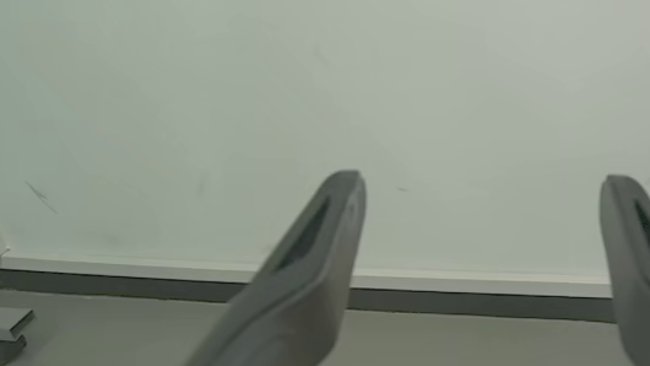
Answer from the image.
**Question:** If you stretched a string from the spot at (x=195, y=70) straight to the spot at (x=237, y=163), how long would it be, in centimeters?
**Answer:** 12.7

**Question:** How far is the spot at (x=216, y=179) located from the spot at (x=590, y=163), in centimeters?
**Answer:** 48.2

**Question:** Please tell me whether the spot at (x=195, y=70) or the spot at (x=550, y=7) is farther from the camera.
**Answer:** spot at (x=195, y=70)

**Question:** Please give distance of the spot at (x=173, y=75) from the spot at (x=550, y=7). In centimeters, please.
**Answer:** 45.9

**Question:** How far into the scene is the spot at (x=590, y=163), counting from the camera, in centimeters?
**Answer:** 63.9

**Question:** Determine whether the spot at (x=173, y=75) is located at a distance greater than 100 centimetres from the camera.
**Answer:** No.

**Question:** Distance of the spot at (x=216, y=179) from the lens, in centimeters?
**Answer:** 85.1

